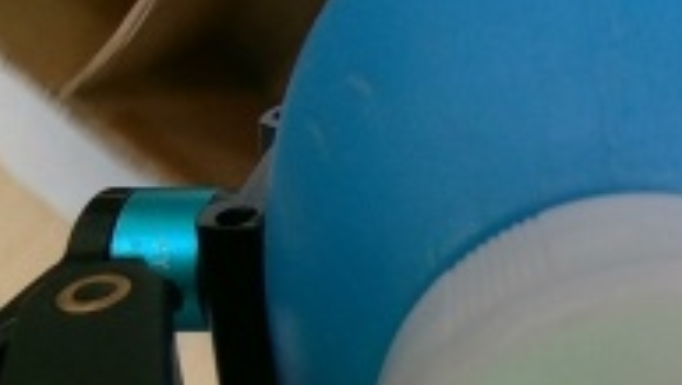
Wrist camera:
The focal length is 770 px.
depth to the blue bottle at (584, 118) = 7.7 centimeters
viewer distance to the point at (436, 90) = 8.4 centimeters
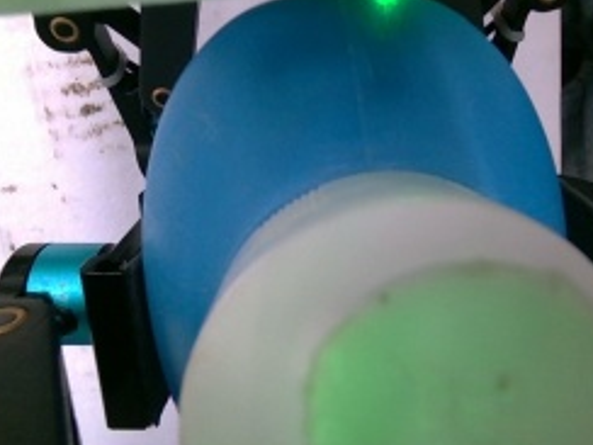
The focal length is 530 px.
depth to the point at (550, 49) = 25.5 centimeters
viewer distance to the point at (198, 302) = 7.6 centimeters
